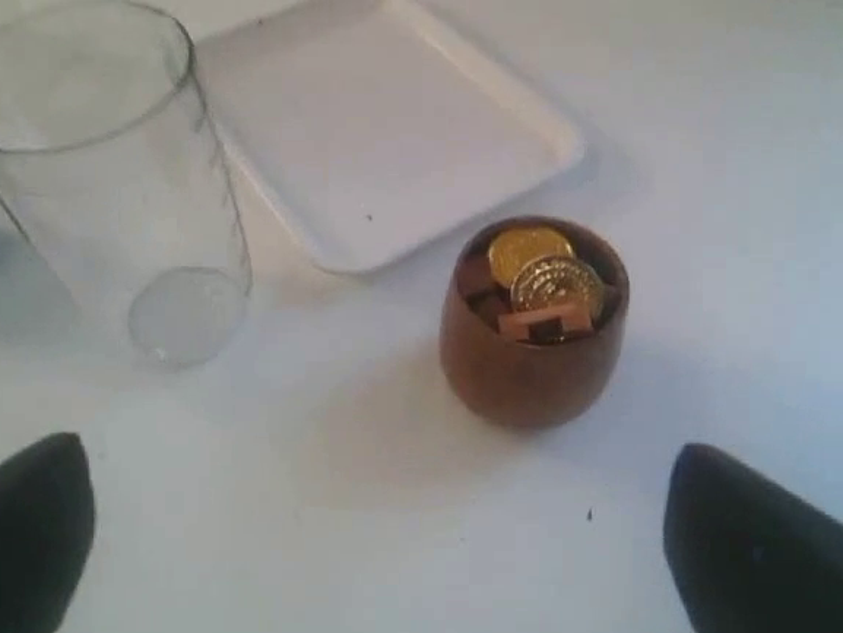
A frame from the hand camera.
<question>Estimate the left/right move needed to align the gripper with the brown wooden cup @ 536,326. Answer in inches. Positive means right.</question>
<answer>+2.4</answer>
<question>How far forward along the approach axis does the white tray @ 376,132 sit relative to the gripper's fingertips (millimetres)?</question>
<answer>354</answer>
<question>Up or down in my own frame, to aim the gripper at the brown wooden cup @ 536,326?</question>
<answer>down</answer>
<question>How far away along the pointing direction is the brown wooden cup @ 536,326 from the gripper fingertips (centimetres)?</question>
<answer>14.6</answer>
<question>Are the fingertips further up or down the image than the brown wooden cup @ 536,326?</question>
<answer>down</answer>
